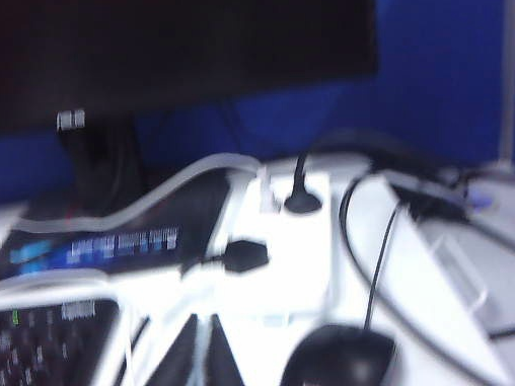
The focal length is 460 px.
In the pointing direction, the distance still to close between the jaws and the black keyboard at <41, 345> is 157mm.
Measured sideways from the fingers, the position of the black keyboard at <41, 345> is 152mm left.
